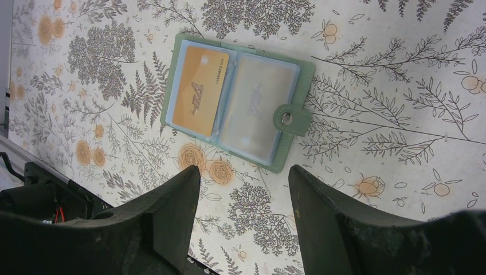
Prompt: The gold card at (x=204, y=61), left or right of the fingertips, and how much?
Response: 4.1 cm left

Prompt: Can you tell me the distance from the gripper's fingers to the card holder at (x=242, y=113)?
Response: 9.9 cm

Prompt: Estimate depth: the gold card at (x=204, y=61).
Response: 25.2 cm

